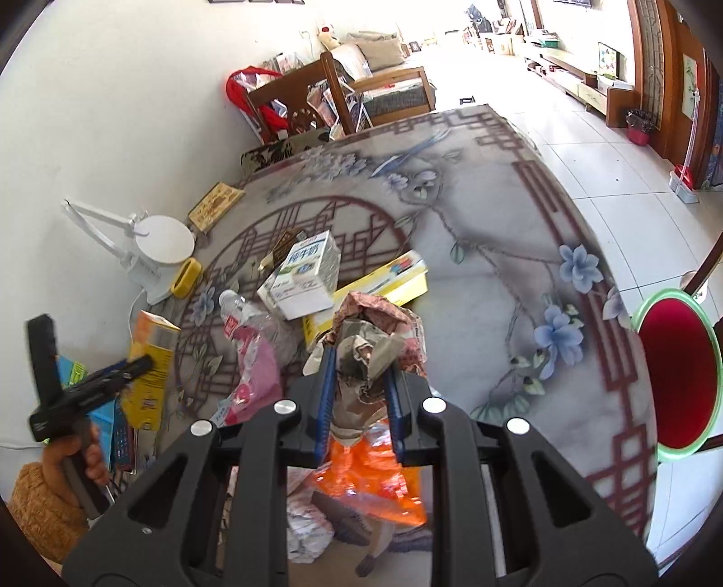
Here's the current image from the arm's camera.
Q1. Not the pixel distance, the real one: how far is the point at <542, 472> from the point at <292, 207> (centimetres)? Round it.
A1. About 53 centimeters apart.

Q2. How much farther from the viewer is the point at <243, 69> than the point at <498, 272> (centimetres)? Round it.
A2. It's 64 centimeters farther away.

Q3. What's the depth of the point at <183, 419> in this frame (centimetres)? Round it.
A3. Around 32 centimeters.

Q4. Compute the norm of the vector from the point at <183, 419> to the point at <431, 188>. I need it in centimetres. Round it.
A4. It's about 52 centimeters.

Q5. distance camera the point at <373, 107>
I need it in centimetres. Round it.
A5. Close to 181 centimeters.

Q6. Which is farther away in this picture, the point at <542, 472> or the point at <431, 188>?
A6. My answer is the point at <431, 188>.

